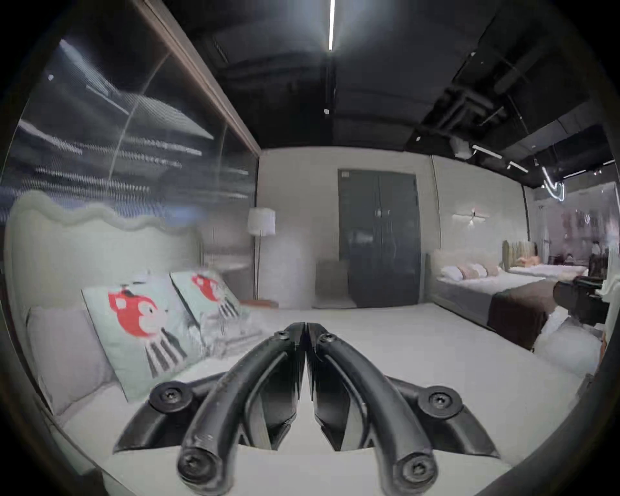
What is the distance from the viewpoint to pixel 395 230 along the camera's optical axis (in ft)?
9.323

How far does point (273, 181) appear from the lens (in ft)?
9.754

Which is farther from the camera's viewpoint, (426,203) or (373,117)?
(426,203)

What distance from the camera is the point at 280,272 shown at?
288.8 centimetres

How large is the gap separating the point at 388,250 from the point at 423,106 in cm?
226.2

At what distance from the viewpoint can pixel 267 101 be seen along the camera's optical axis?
2.688m

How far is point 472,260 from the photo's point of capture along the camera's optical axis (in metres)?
2.460

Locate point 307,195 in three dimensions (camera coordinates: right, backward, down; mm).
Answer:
(-47, -2927, -851)

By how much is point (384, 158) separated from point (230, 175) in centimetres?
255.9

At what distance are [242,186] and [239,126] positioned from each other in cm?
87.7

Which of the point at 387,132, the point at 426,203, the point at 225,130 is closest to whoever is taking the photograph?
the point at 225,130

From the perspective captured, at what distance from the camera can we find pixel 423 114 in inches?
68.80

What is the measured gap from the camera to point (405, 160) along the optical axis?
2.836 meters

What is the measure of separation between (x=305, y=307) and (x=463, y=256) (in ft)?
9.615

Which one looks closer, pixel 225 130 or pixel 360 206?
pixel 225 130

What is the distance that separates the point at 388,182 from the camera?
285.7cm

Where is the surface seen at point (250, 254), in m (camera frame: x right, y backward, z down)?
(-0.912, -2.709, 0.104)

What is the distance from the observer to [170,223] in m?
1.090

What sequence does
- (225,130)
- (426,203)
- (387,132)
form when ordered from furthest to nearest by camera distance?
(426,203) → (387,132) → (225,130)

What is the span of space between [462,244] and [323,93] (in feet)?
12.372

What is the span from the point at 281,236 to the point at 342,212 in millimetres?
1056

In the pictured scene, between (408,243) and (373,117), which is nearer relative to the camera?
(373,117)

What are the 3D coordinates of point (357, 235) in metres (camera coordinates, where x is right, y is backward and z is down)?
(0.751, -2.880, -0.202)
